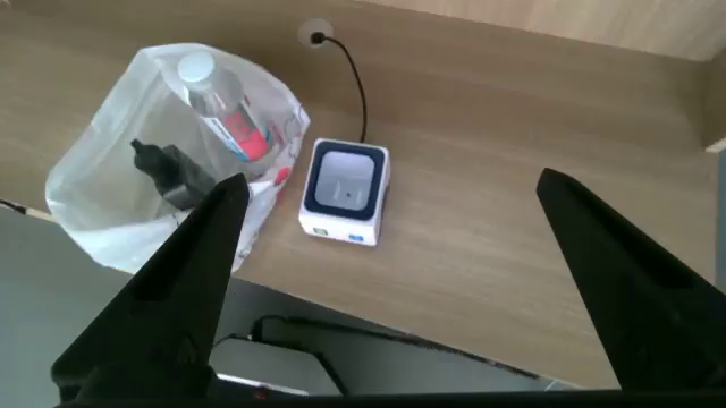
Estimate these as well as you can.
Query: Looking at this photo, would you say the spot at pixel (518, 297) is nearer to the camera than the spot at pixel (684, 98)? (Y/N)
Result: Y.
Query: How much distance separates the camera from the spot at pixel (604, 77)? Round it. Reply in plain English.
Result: Maybe 0.53 meters.
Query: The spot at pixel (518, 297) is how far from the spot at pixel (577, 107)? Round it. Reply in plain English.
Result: About 0.29 meters, straight-line.
